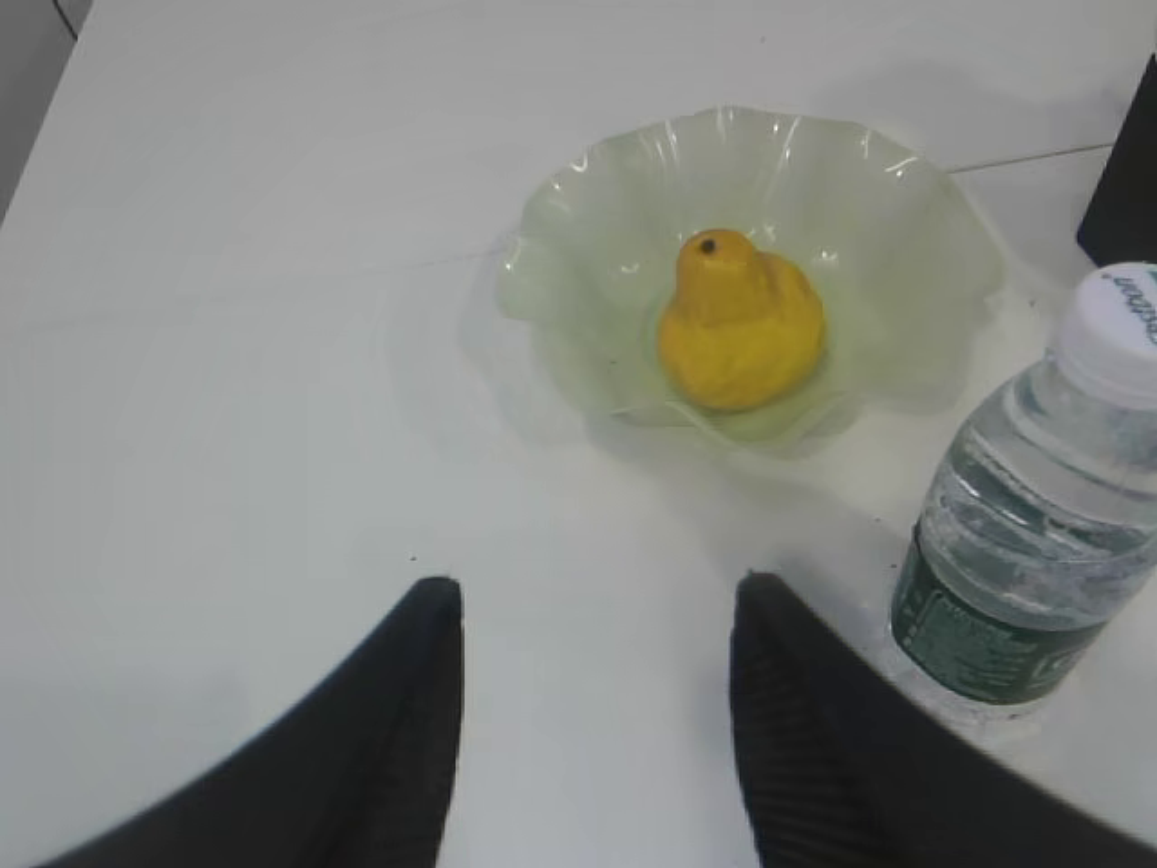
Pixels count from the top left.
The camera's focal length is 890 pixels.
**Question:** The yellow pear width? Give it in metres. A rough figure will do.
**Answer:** 0.07 metres

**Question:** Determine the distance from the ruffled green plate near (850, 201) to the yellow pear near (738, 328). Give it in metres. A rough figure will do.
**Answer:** 0.13 metres

